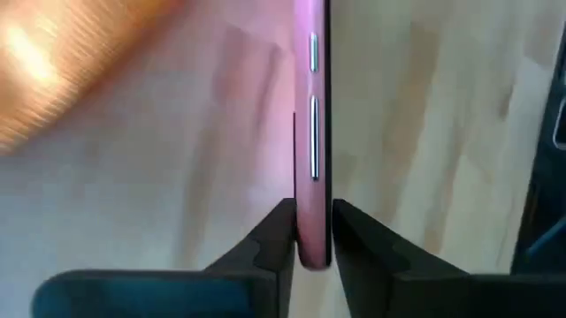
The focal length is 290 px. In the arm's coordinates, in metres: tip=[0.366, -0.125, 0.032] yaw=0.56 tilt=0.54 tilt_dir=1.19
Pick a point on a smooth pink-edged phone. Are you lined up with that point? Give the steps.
Smooth pink-edged phone: at (313, 190)
Where the gripper would land: (270, 195)
Offset right in the picture ≈ -0.012 m (as if seen from straight overhead; perspective puts the point's pixel right of the landing spot)
Offset up in the picture ≈ 0.011 m
Picture right, in the arm's axes = (cos(yaw), sin(yaw)) = (cos(0.56), sin(0.56)) = (0.847, 0.531)
Picture up, in the arm's axes = (-sin(yaw), cos(yaw)) = (-0.531, 0.847)
Move = offset right × picture right + offset up × picture up = -0.012 × (0.847, 0.531) + 0.011 × (-0.531, 0.847) = (-0.016, 0.003) m
Target = tip + move = (0.366, -0.125) + (-0.016, 0.003) = (0.350, -0.122) m
Length of the move = √((-0.016)² + 0.003²) = 0.016 m
Lined up (within 0.02 m)? 0.016 < 0.02, so yes
